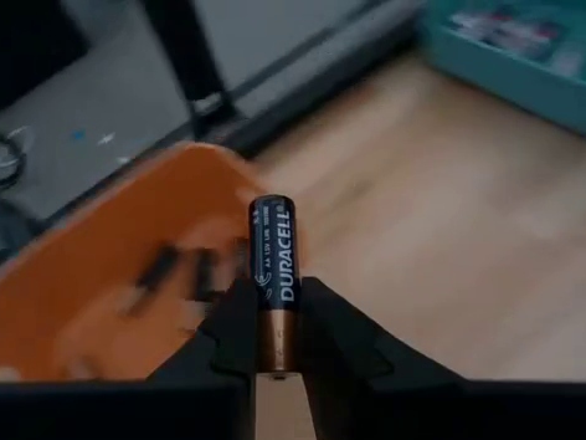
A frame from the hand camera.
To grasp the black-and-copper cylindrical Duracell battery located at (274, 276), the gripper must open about 10 millimetres.
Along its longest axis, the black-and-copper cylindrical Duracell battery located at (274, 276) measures 47 millimetres.
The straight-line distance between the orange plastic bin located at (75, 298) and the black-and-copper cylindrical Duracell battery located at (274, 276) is 173 millimetres.
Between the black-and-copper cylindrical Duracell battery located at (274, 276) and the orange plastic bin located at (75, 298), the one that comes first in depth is the black-and-copper cylindrical Duracell battery.
